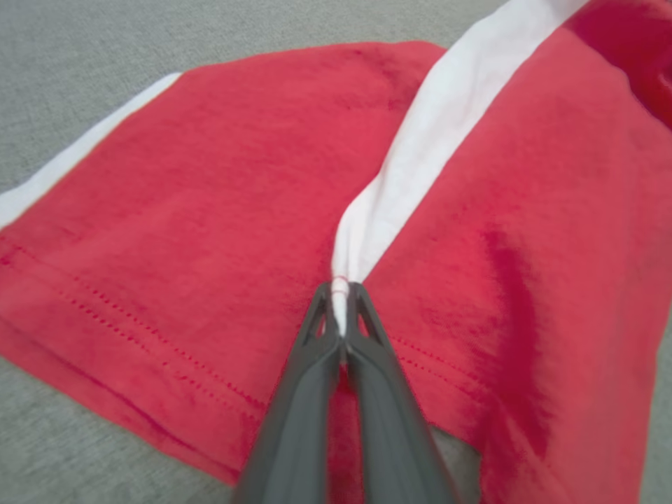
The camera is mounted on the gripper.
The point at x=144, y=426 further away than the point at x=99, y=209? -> no
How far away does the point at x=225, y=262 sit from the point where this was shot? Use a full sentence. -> Along the camera's viewing axis, the point at x=225, y=262 is 112 mm out.
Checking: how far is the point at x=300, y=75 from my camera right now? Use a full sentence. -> The point at x=300, y=75 appears at a camera distance of 138 mm.
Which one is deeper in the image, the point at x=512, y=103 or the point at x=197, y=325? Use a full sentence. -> Of the pair the point at x=197, y=325 and the point at x=512, y=103, the one farther out is the point at x=512, y=103.
